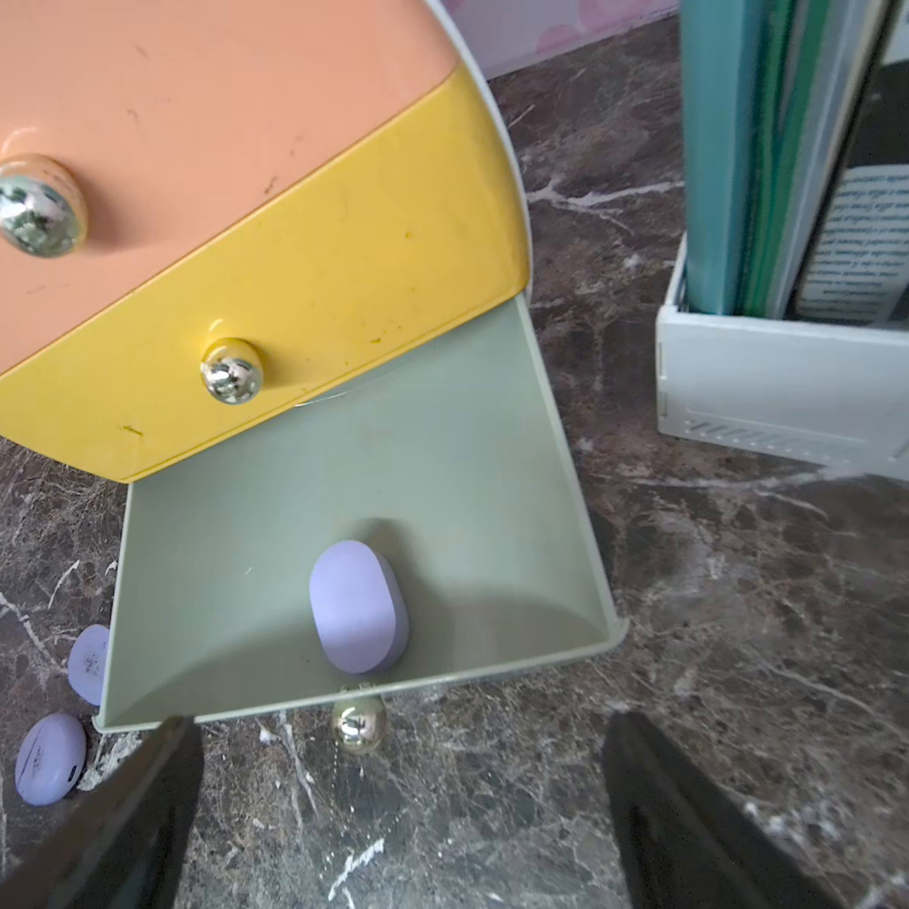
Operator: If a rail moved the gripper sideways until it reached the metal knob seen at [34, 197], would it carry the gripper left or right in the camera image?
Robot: left
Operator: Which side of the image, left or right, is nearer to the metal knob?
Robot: left
